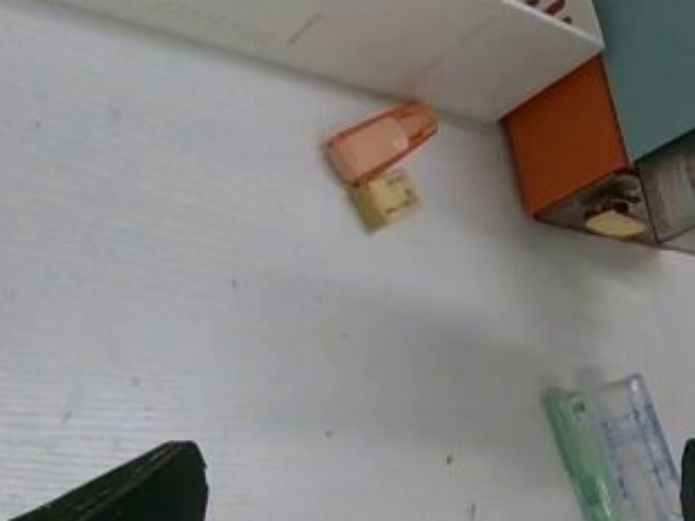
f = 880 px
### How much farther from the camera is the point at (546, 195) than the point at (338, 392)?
5.1 inches

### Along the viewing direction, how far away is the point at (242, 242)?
15.1 inches

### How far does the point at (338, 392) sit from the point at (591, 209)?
8.5 inches

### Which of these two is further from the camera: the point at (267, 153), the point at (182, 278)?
the point at (267, 153)

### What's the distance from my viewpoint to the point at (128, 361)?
13.0 inches

